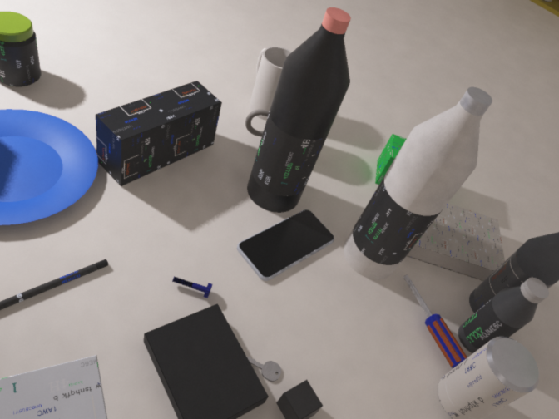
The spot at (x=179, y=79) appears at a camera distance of 902 millimetres.
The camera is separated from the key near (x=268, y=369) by 581 millimetres.
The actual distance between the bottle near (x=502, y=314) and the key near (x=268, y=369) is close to 308 millimetres.
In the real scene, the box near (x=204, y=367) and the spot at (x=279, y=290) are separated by 160 millimetres, point to point.
